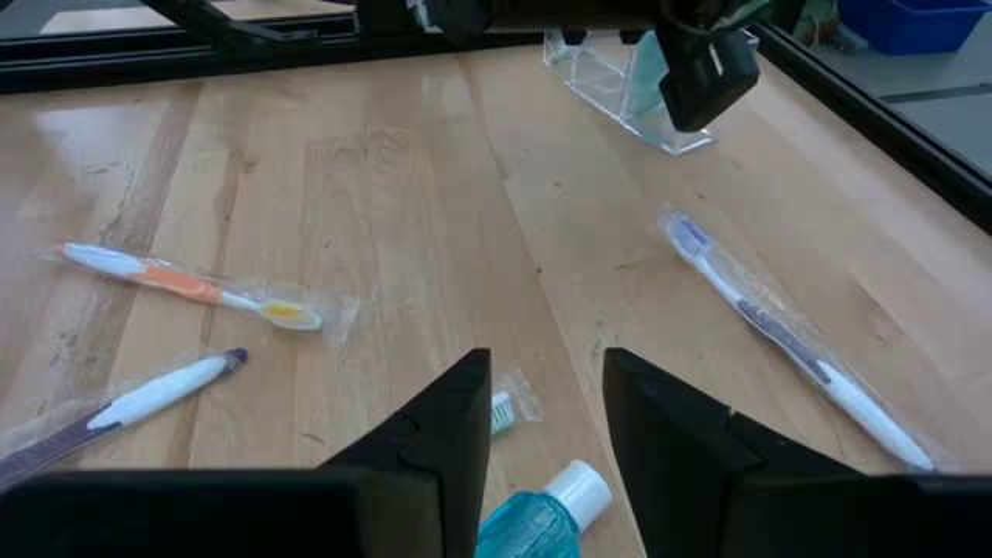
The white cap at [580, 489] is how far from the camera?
About 19.9 cm.
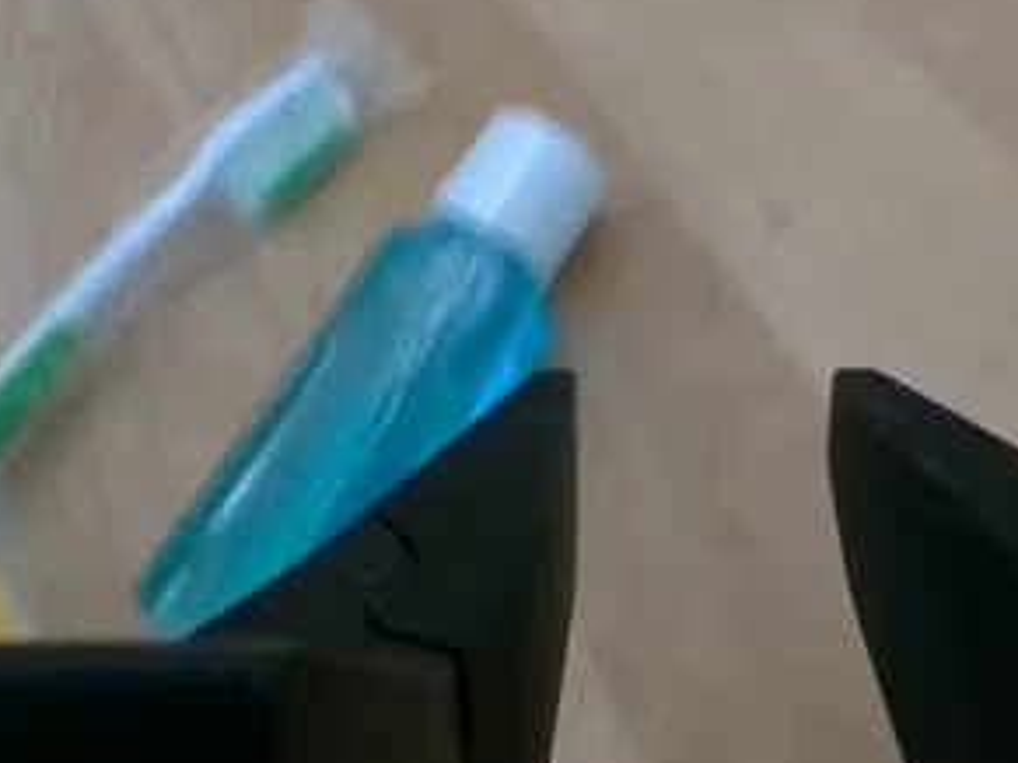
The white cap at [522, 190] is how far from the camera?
About 17.4 cm.
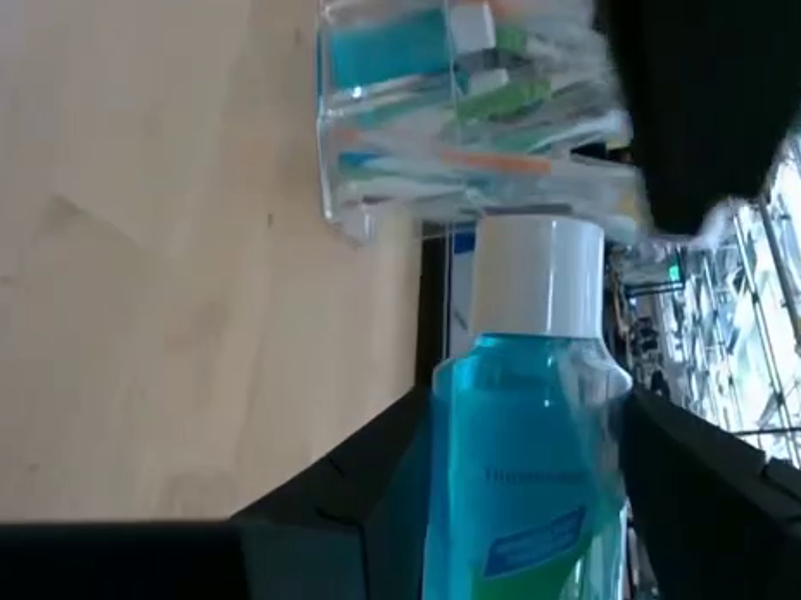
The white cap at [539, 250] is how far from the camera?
About 9.5 cm.
